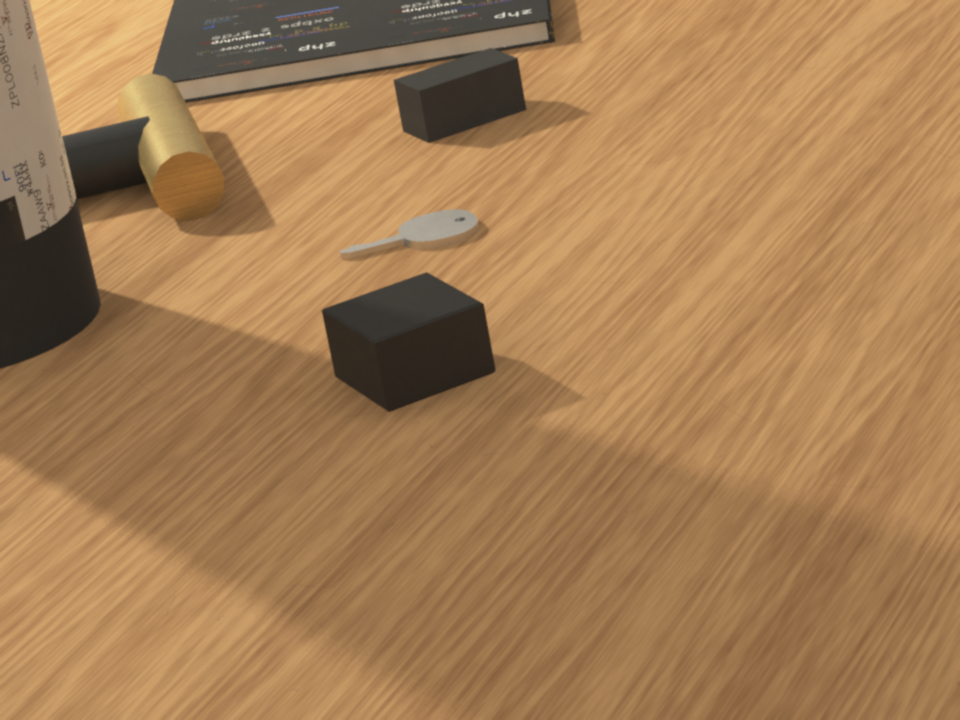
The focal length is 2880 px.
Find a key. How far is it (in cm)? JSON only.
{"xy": [424, 233], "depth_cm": 100.5}
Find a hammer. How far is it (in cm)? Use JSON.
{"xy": [149, 152], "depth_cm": 107.9}
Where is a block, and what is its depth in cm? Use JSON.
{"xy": [409, 341], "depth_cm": 87.3}
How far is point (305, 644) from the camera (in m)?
0.751
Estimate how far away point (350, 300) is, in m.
0.901
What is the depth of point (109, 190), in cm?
110.7
